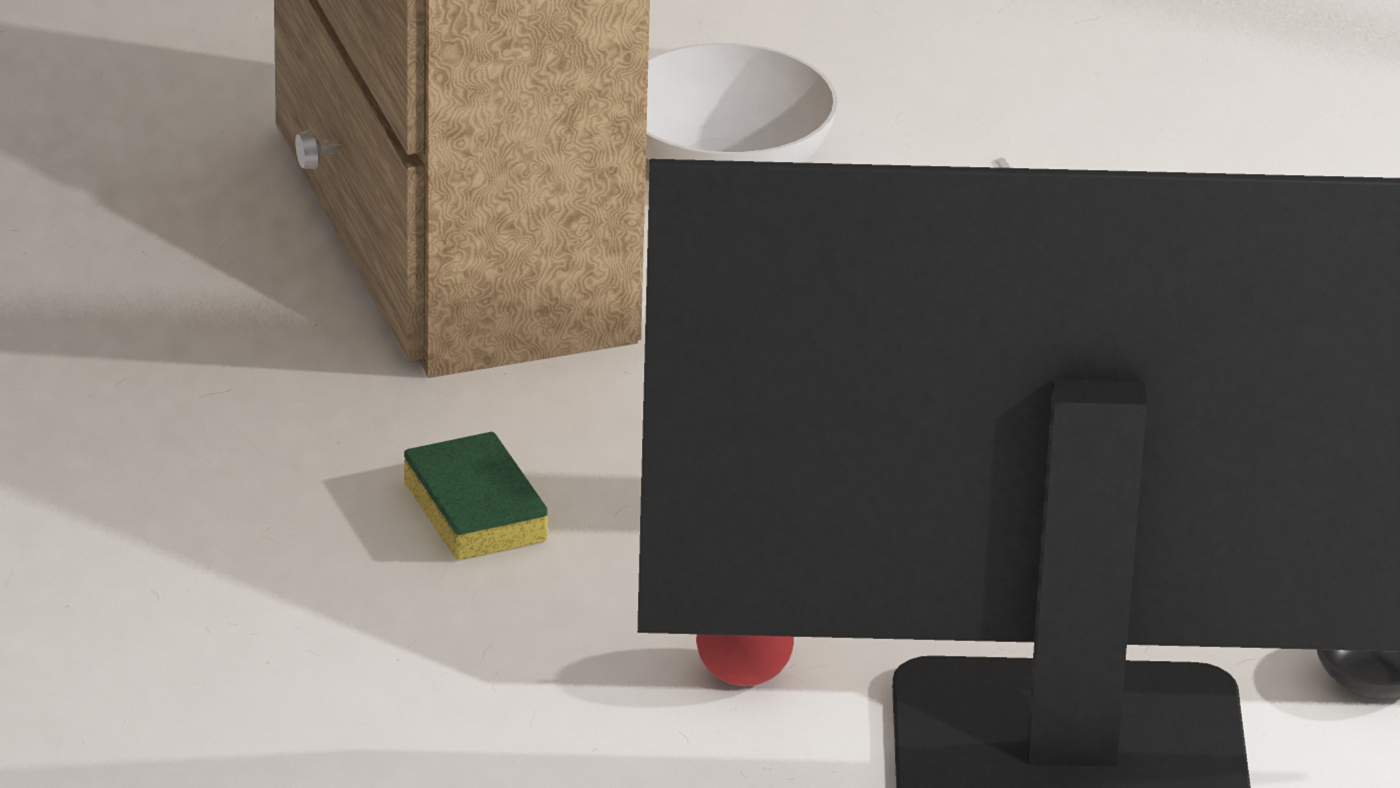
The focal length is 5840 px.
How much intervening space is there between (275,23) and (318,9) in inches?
4.92

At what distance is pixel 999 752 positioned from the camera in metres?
3.642

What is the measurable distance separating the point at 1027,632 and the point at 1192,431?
0.177 meters

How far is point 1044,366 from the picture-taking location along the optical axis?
350.2 cm

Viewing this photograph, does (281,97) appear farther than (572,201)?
Yes

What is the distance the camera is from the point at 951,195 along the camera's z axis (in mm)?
3436

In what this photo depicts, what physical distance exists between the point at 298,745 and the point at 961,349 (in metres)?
0.499

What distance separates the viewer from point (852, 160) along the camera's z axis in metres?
4.256

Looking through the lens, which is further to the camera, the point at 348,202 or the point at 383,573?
the point at 348,202

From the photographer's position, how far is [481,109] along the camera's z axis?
3.895 metres

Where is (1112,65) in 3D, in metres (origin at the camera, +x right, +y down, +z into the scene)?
(0.310, -0.247, 4.382)

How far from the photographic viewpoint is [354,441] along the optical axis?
12.897 feet

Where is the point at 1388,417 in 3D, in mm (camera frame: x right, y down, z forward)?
(415, 14, 3521)

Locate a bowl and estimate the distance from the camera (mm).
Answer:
[736, 104], 4285 mm

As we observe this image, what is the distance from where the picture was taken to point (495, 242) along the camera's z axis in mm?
3957

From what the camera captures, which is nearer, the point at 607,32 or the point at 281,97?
the point at 607,32

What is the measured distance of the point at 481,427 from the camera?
395.0 centimetres

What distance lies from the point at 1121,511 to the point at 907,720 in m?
0.230
